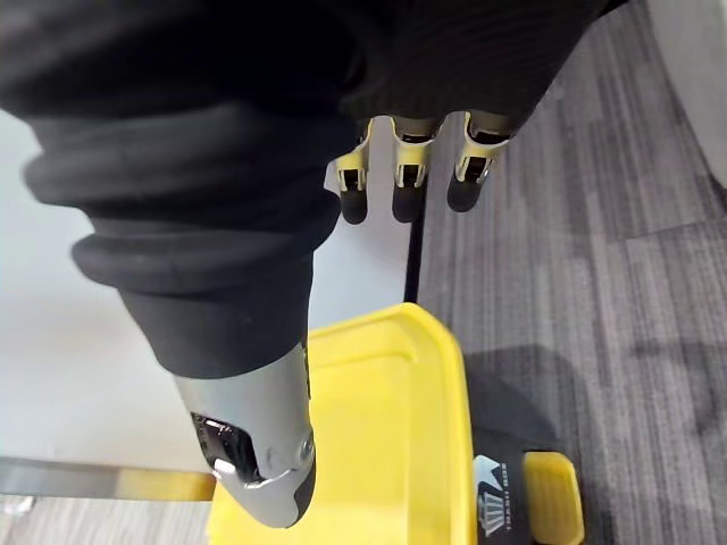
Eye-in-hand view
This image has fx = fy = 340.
Depth estimate for pixel (427, 393), please. In inches, please. Round it.
Answer: Roughly 10 inches.
Quick one: how much further out is pixel (634, 257) than pixel (63, 36)? In inches, please. Round it.
Answer: I'd say 21 inches.
From the camera, how far is pixel (687, 511)? In inches, please. Round it.
Answer: 16 inches.
Let me know whether pixel (394, 67) is farther from the camera than 3.9 inches.
Answer: No.
Which is farther out, pixel (307, 417) or pixel (400, 292)?
Answer: Pixel (400, 292) is further away.
Estimate the distance that separates pixel (687, 511) and pixel (394, 67). In inches, please. Round it.
Answer: I'd say 24 inches.
